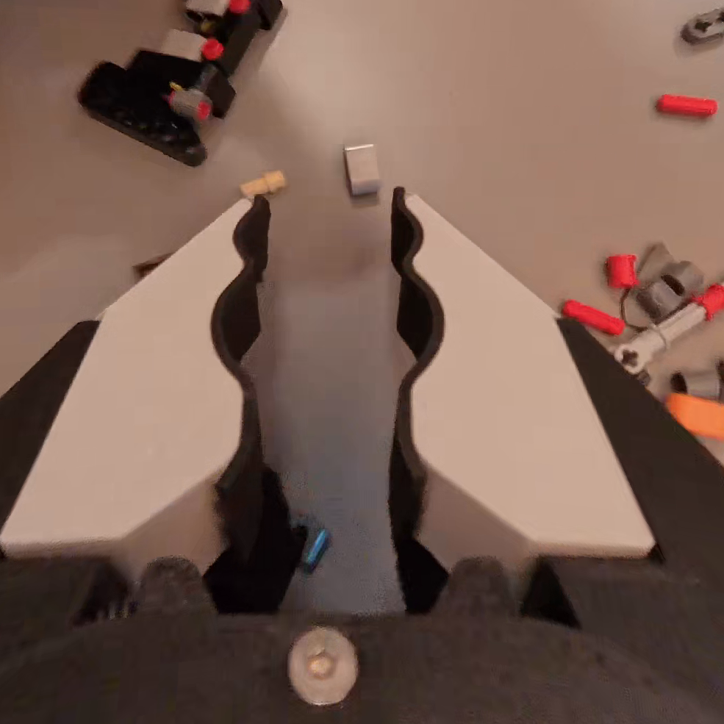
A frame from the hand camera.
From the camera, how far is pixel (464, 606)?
Its depth is about 0.063 m.
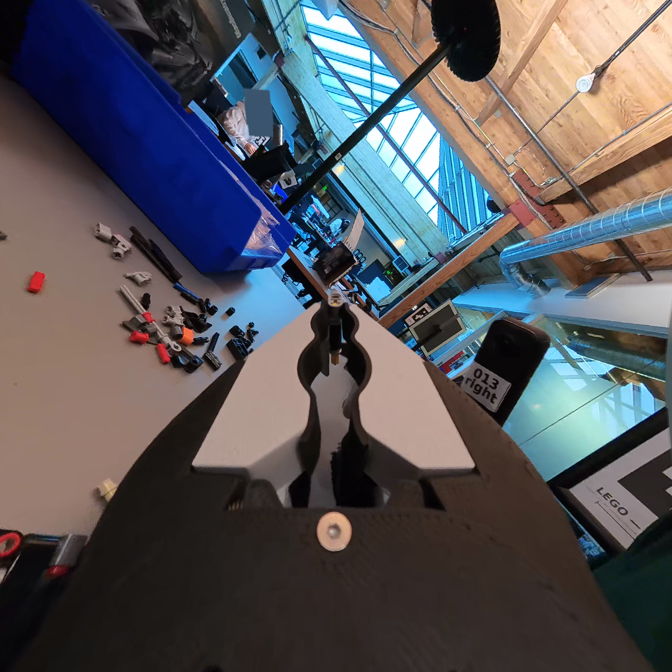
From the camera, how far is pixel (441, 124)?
Its depth is about 3.724 m.
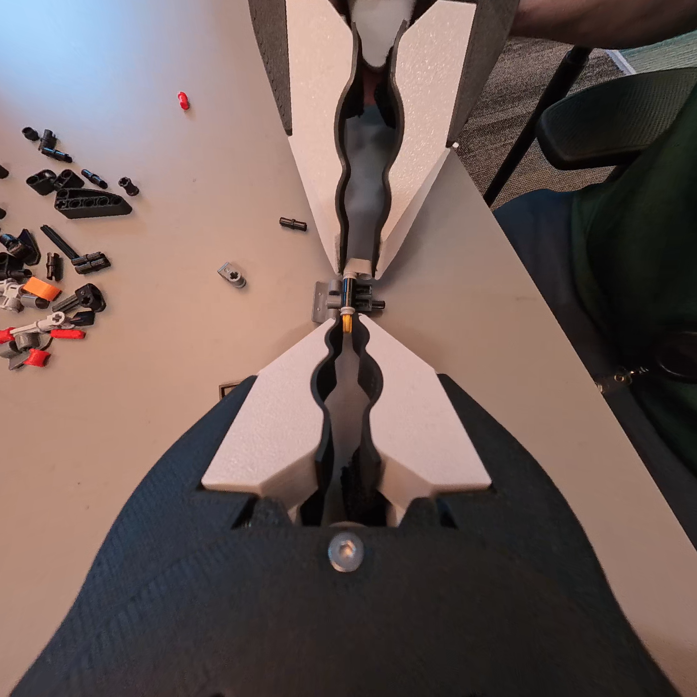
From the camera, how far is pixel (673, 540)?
Its depth is about 0.136 m.
